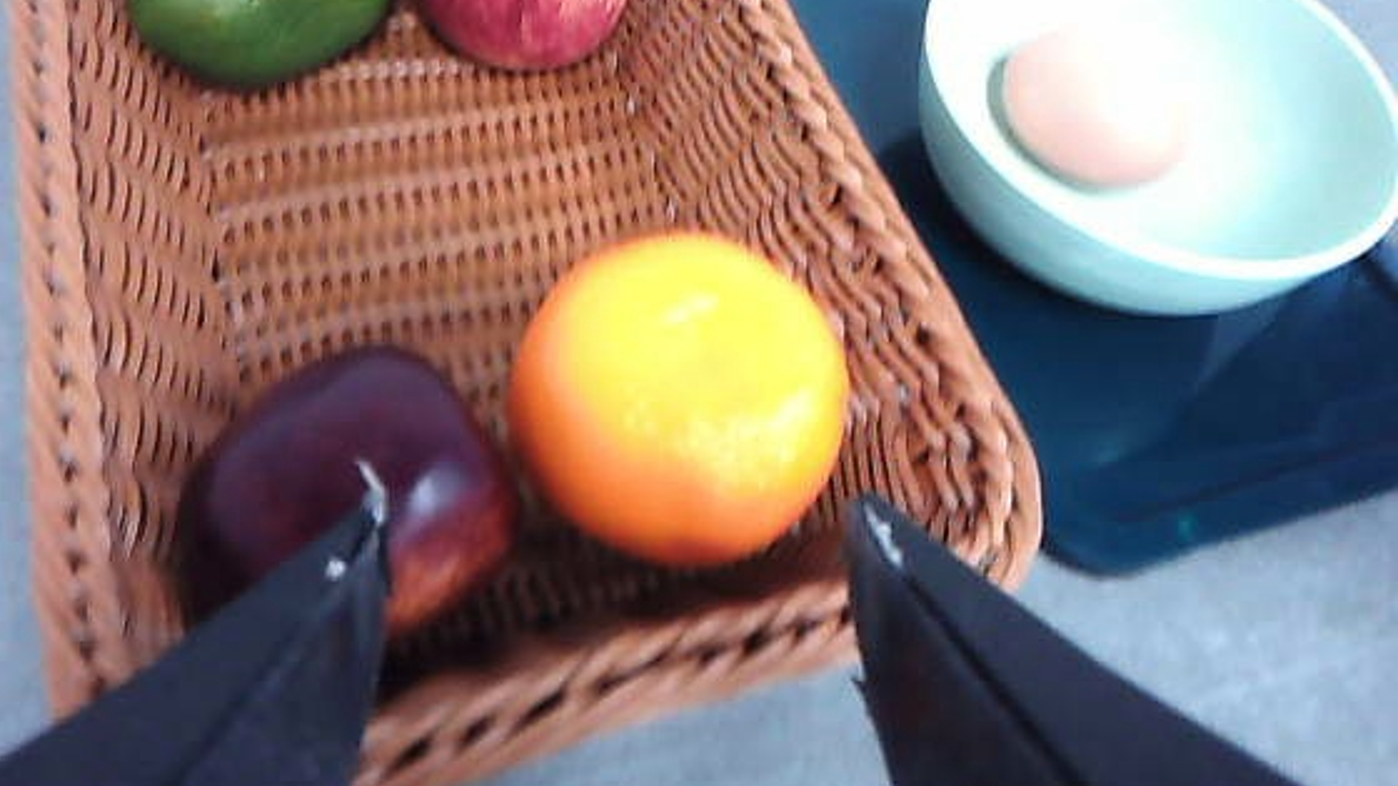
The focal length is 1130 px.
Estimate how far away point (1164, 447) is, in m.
0.322
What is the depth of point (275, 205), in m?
0.319
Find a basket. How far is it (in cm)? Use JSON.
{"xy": [218, 238], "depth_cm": 31.0}
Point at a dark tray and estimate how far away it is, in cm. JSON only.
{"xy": [1184, 430], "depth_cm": 32.7}
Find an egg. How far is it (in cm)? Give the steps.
Location: (1089, 98)
Opposite edges: (1002, 107), (1187, 107)
Apparent size = 1187 - 1002 = 185 px
Actual size ≈ 6.3 cm
Distance from the camera = focal length · actual size / apparent size = 1130 · 6.3 / 185 = 38.5 cm
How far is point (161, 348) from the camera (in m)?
0.262
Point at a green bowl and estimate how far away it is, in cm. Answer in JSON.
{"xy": [1279, 193], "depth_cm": 34.6}
